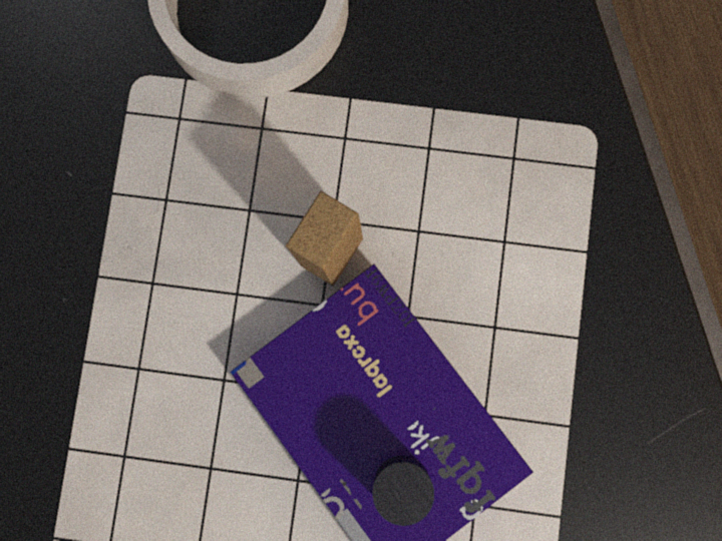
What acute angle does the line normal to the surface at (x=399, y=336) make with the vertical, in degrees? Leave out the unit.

0

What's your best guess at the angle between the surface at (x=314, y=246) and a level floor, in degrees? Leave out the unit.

0

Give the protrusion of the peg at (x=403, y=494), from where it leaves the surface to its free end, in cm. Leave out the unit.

3.3

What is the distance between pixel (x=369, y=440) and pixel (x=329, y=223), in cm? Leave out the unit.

9.9

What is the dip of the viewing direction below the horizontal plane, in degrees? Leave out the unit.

82

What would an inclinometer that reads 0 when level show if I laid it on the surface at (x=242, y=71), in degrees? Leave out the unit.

0

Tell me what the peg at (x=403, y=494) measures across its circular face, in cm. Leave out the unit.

2.4

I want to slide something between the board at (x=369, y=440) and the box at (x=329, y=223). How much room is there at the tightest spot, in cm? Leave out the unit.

0.5

